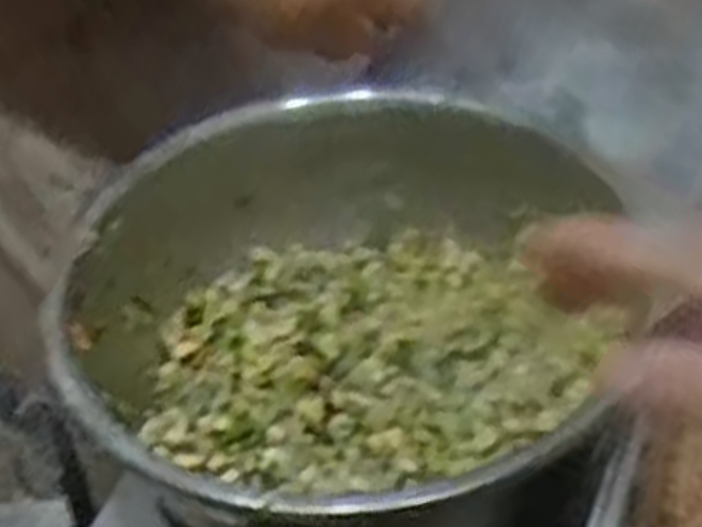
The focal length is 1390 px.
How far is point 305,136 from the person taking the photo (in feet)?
2.36

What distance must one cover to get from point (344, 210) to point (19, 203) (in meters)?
0.24

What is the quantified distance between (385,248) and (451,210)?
0.133 ft

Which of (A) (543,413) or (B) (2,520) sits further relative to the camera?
(B) (2,520)

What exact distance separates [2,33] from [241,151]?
183 mm

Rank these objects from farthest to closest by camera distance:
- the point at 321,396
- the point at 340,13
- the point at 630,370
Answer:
1. the point at 340,13
2. the point at 321,396
3. the point at 630,370

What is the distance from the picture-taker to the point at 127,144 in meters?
0.83

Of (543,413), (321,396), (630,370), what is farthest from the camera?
(321,396)

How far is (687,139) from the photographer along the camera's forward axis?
84.9cm

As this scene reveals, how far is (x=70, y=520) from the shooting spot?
0.72 meters

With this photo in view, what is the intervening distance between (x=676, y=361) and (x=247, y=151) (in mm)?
367

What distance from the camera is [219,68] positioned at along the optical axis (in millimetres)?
759

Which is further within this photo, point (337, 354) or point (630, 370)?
point (337, 354)

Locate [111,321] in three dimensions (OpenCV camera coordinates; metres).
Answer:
(-0.117, 0.029, 0.682)

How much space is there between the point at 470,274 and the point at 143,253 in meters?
0.17

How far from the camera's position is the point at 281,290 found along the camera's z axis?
73.1 cm

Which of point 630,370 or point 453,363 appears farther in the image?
point 453,363

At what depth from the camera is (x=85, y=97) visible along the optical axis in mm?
817

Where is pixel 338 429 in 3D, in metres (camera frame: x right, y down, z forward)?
(-0.006, 0.076, 0.637)

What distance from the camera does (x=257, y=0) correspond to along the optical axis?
71.7cm

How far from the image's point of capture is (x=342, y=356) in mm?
654

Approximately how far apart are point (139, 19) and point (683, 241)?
0.43 meters

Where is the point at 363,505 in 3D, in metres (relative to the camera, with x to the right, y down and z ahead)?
(0.005, 0.093, 0.529)
